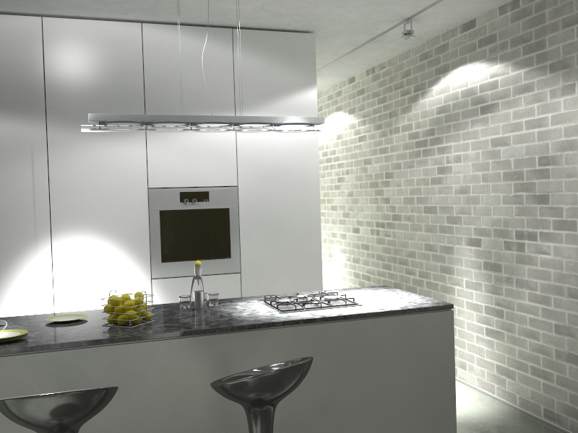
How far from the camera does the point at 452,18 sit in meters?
5.02

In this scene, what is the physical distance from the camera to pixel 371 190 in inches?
276

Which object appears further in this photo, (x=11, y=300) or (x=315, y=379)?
(x=11, y=300)

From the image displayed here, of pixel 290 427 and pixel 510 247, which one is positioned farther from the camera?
pixel 510 247

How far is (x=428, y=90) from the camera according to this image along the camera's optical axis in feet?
18.9

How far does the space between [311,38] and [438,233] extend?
2032 millimetres

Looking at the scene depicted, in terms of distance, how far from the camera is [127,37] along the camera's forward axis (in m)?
4.90

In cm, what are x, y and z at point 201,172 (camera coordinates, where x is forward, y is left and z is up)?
(509, 68, 35)

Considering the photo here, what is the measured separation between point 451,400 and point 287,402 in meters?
0.98

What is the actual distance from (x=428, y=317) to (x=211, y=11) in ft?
9.00

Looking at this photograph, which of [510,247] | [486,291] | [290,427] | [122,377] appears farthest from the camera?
[486,291]

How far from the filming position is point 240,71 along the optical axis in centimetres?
516

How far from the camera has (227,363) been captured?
3.24 meters

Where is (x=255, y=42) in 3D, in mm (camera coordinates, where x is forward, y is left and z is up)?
(5193, 270, 1405)

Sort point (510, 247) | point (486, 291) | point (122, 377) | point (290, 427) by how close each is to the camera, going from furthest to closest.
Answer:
point (486, 291) > point (510, 247) > point (290, 427) > point (122, 377)

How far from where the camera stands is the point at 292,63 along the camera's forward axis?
5289 mm

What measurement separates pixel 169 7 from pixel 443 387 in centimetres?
318

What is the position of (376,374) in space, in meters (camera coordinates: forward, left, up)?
(3.48, -0.48, -0.86)

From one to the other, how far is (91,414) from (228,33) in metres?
3.43

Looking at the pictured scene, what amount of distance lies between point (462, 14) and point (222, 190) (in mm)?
2331

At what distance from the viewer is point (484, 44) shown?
4.90 m

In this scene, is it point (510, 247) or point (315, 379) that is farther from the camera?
point (510, 247)

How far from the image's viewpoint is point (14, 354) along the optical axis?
2954mm
